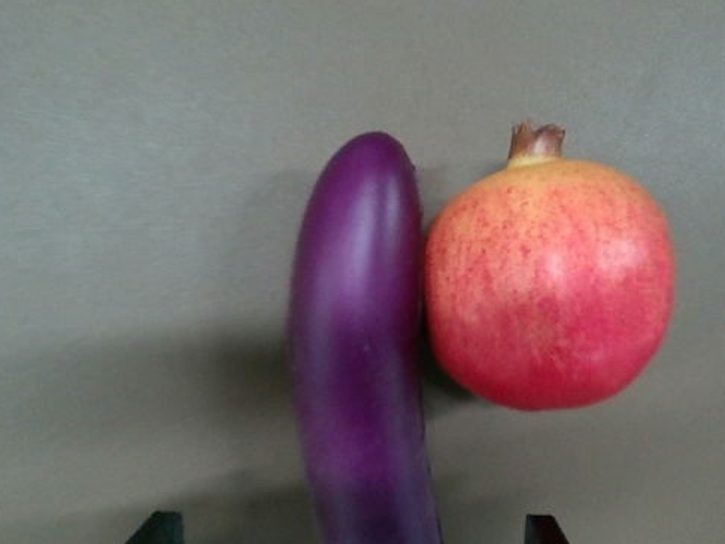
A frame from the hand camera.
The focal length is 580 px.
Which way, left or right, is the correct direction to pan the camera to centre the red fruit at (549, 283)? right
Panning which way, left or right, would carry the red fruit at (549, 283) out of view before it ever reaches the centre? left
